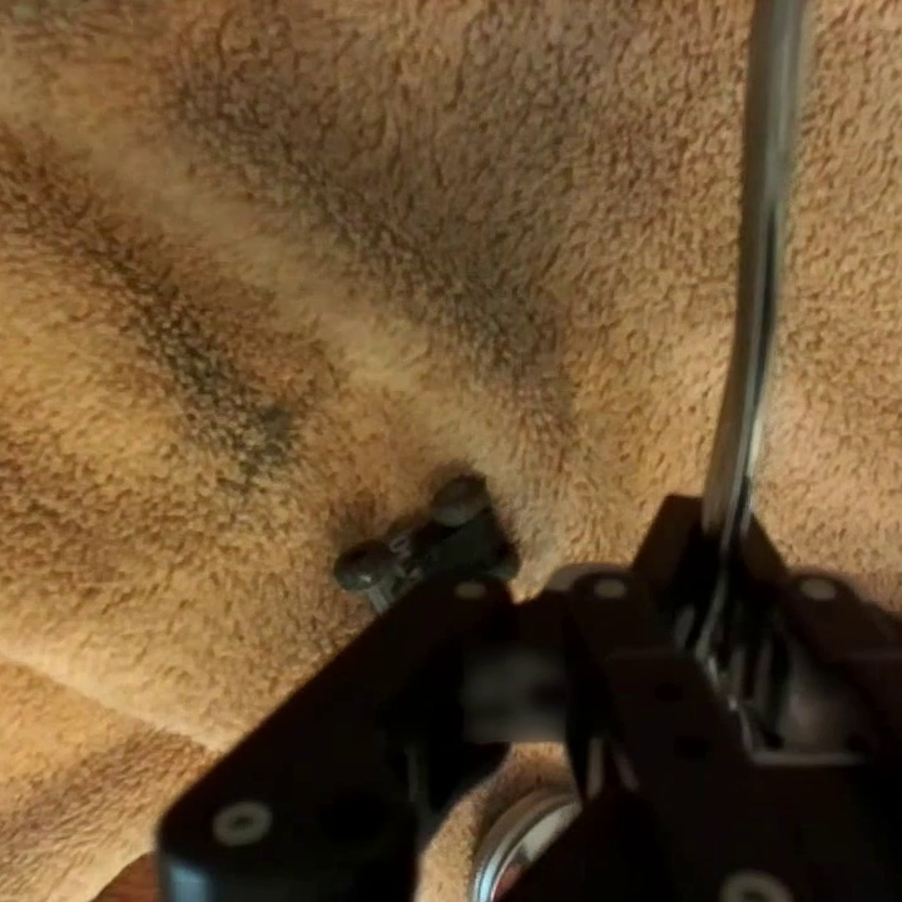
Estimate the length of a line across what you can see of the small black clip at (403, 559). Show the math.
Real size ≈ 4.0 cm
Edges: (340, 587), (500, 519)
Size in the image = √((500 - 340)² + (587 - 519)²) = 174 px
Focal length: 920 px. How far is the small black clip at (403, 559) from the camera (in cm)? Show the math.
Depth = focal length · real size / size in the image = 920 · 4.0 / 174 = 21.1 cm
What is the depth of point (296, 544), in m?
0.21
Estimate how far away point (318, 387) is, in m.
0.20
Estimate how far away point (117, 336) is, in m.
0.18
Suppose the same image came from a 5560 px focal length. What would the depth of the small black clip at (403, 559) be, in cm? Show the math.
Depth = focal length · real size / size in the image = 5560 · 4.0 / 174 = 127.8 cm
